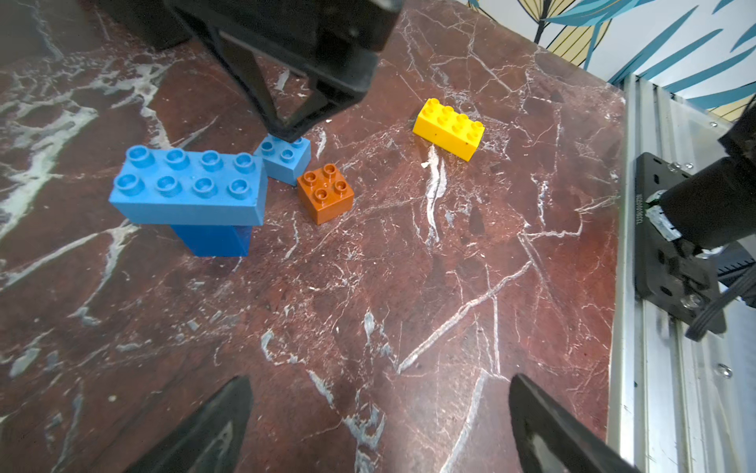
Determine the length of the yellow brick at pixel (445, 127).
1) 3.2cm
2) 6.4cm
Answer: 2
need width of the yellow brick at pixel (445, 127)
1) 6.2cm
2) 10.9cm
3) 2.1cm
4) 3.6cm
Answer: 4
